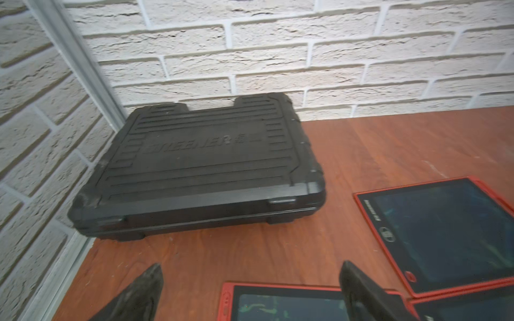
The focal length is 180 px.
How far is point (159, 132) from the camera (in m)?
0.344
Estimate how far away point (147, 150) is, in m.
0.310
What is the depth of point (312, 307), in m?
0.213
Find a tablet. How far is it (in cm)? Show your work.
Pixel: (441, 225)
Edge pixels: (430, 182), (447, 292)
Span in the image = sqrt((447 - 430)**2 + (292 - 182)**2) = 111 px
Physical span ~ 16.1 cm
Distance from the camera = focal length * physical span / span in the image = 180 * 16.1 / 111 = 26.1 cm
